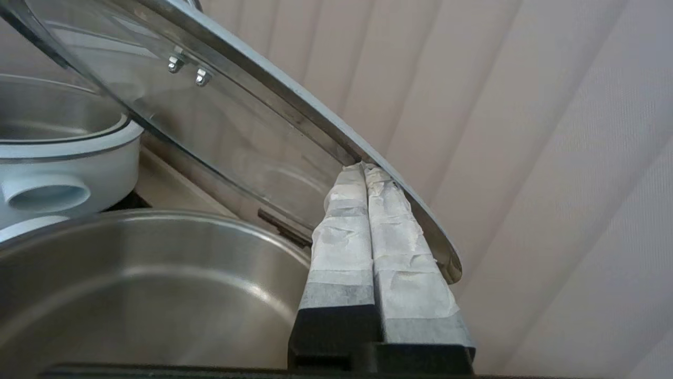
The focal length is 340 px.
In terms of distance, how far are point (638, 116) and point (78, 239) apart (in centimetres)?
50.5

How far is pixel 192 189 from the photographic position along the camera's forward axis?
2.000ft

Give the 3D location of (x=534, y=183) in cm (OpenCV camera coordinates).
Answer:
(18.7, -0.6, 31.3)

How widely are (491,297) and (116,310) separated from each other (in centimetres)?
39.3

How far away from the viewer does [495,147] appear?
32.8 centimetres

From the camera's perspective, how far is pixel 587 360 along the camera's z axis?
0.312 meters

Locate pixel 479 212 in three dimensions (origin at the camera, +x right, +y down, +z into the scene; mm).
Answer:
(149, 24, 349)

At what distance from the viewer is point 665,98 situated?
0.823 ft

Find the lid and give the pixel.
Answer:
[237, 121]

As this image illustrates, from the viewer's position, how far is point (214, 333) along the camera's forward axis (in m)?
0.363

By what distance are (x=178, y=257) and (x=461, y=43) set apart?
383mm

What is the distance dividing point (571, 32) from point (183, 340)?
46.4 centimetres

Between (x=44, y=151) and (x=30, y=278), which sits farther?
(x=44, y=151)

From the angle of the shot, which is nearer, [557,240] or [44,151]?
[557,240]

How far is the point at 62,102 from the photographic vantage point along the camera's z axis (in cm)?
61.3

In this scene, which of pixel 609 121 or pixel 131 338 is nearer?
pixel 609 121

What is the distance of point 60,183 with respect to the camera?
0.405 m

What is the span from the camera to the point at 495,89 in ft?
1.044
